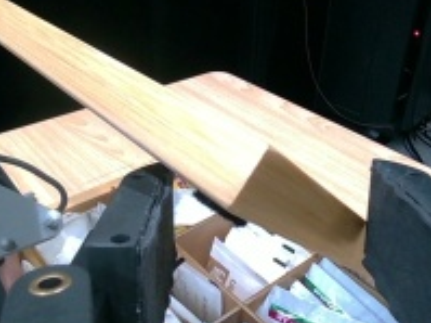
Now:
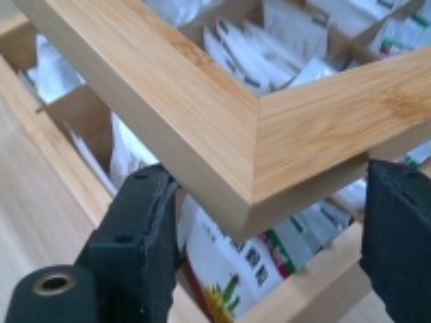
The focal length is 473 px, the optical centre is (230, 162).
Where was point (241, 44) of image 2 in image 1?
hidden
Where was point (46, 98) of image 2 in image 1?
out of view
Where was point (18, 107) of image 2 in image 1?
out of view
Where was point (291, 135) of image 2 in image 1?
out of view
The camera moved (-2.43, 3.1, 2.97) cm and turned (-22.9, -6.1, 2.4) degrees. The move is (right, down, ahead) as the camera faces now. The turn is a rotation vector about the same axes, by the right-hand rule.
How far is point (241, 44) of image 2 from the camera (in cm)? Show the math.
Match in image 1: hidden, so can't triangulate
Depth: about 23.8 cm
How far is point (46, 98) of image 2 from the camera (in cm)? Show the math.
Match in image 1: out of view, so can't triangulate
Depth: about 24.6 cm
